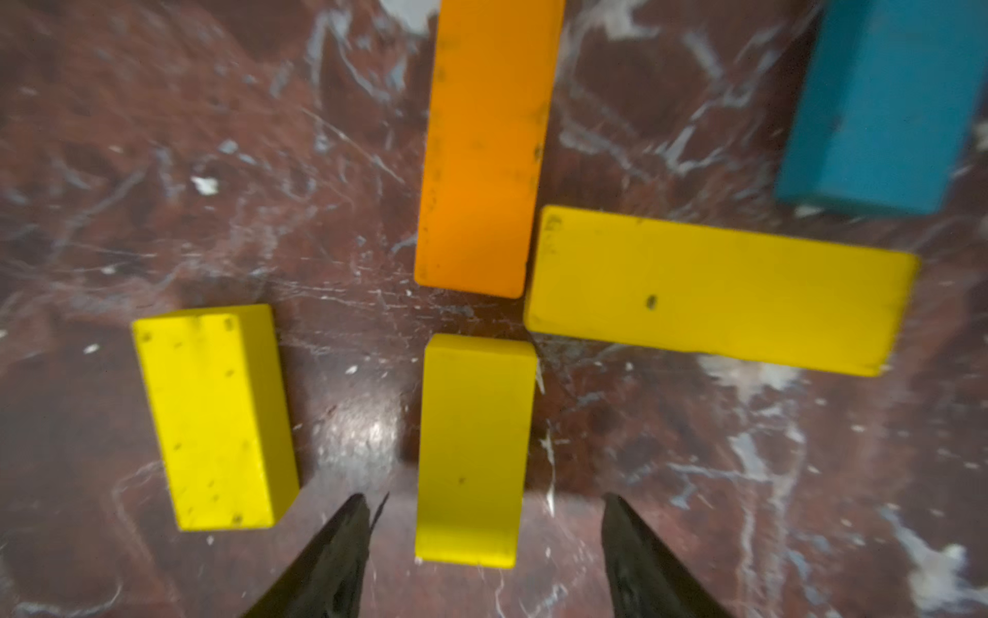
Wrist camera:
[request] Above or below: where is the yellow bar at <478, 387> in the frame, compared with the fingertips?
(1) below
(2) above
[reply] 2
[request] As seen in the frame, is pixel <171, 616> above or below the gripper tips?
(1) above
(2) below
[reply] 2
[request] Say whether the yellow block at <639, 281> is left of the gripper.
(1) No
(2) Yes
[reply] 1
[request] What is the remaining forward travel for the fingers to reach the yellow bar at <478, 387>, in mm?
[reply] 12 millimetres
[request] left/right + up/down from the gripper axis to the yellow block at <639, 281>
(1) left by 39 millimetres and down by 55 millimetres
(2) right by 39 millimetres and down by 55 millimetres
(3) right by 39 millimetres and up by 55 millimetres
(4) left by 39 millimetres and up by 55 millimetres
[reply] 3
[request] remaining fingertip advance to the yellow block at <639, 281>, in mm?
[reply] 18 millimetres
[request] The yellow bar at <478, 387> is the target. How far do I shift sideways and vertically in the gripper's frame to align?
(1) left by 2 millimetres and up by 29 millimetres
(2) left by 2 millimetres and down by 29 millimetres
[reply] 1
